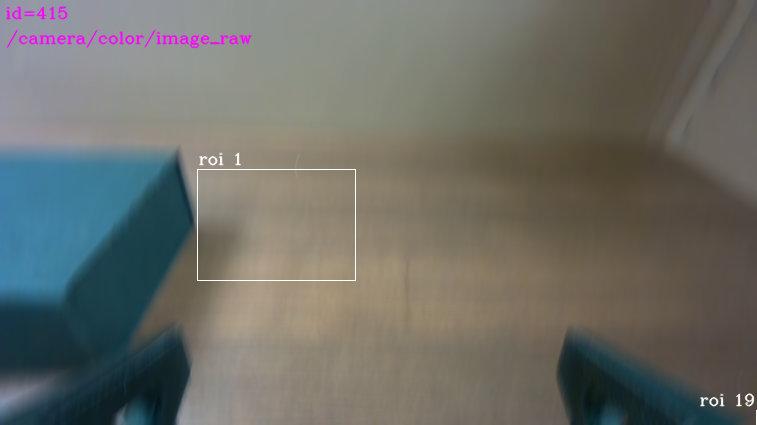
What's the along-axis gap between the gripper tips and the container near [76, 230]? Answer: The forward distance from the fingertips along the gripper's pointing direction to the container near [76, 230] is 6.4 in.
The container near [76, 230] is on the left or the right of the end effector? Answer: Relative to the end effector, the container near [76, 230] falls on the left.
